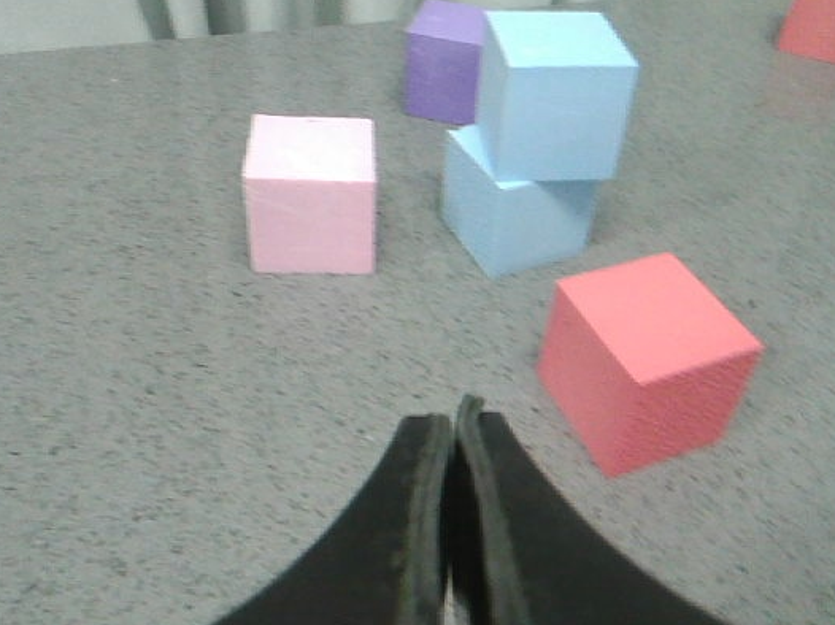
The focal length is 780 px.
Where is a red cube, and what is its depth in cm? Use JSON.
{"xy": [648, 360], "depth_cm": 30.0}
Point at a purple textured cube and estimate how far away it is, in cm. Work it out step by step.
Location: (446, 30)
Endpoints: (435, 119), (449, 1)
Size in the image = √((449 - 435)² + (119 - 1)²) = 119 px
Real size ≈ 8.2 cm
Depth = focal length · real size / size in the image = 780 · 8.2 / 119 = 53.7 cm
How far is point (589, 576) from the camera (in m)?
0.074
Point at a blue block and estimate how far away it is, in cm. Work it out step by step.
Location: (561, 73)
Endpoints: (557, 11), (557, 180)
Size in the image = 180 - 11 = 169 px
Real size ≈ 8.3 cm
Depth = focal length · real size / size in the image = 780 · 8.3 / 169 = 38.3 cm
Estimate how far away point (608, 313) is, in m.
0.319
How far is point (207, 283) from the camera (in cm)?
40.0
